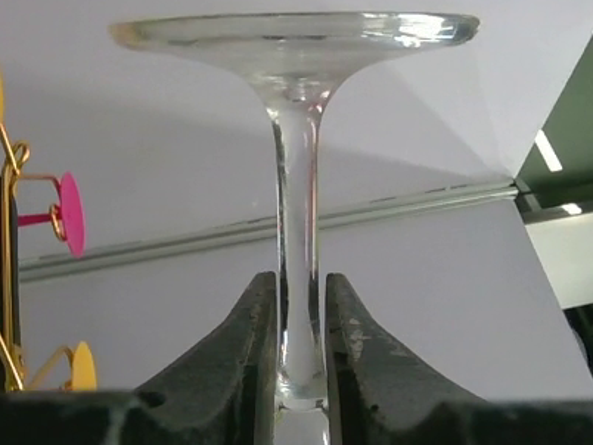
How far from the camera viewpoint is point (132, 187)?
0.87 m

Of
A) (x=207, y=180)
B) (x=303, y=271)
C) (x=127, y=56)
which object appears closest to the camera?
(x=303, y=271)

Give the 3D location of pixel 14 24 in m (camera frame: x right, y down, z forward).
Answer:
(-0.290, -0.204, 0.590)

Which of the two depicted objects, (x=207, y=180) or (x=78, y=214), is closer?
(x=78, y=214)

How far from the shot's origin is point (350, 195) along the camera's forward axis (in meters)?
1.02

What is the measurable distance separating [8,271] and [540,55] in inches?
28.93

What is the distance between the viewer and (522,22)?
73.4 centimetres

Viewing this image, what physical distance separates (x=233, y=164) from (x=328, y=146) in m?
0.15

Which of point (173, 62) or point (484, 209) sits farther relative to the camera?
point (484, 209)

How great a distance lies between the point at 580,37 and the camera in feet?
2.57

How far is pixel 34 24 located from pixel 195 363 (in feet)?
2.00

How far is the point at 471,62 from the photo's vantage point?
0.78 m

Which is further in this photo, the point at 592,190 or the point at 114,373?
the point at 592,190

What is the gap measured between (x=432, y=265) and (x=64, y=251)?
64.5 centimetres

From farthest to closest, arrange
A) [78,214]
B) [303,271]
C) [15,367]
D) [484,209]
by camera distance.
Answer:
[484,209]
[78,214]
[15,367]
[303,271]

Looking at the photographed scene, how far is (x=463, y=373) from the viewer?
3.030 feet

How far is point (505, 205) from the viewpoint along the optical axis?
1.08 m

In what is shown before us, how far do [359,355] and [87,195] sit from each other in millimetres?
836

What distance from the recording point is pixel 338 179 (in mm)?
969

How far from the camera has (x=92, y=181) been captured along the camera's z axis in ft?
2.75

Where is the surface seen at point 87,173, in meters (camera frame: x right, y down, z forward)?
(-0.295, -0.070, 0.818)

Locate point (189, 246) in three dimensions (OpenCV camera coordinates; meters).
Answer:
(-0.188, 0.042, 1.021)

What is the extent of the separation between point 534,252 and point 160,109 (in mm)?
702
